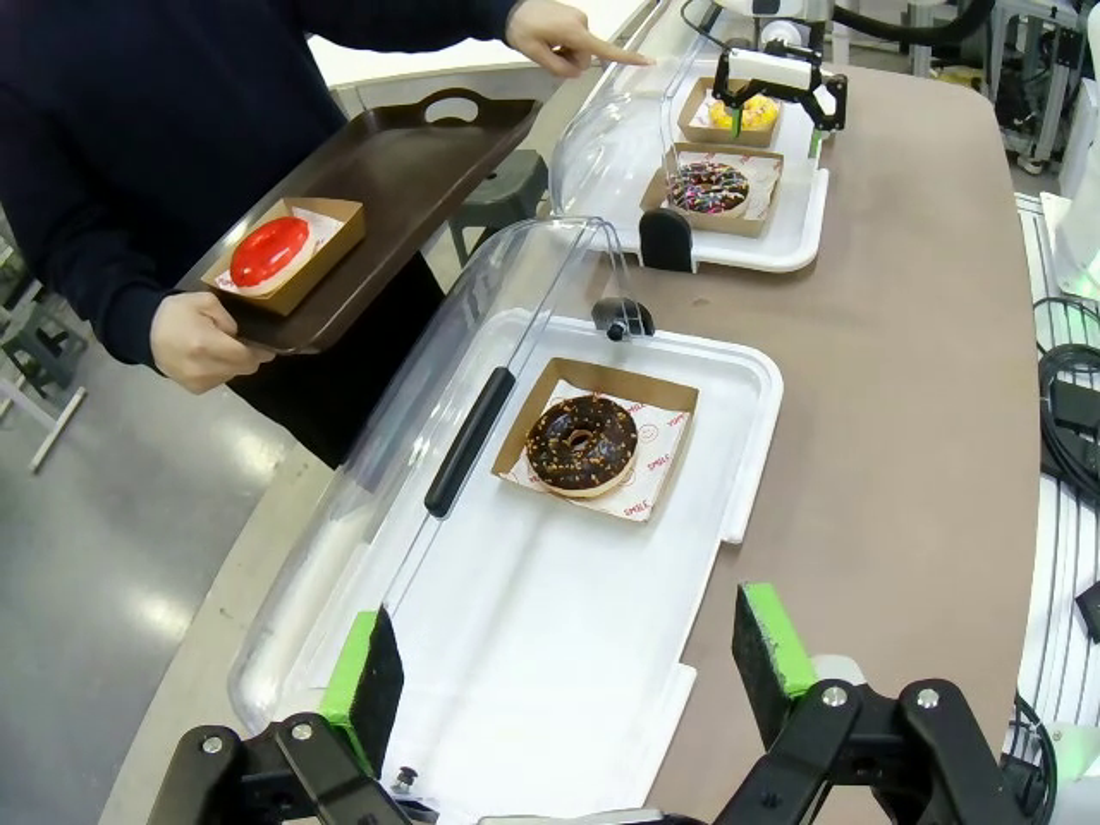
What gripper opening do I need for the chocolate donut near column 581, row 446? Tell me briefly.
9.2 cm wide.
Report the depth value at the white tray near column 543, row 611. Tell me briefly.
Approximately 46.9 cm.
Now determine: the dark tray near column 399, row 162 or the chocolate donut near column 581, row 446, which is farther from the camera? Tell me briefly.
Farther: the dark tray
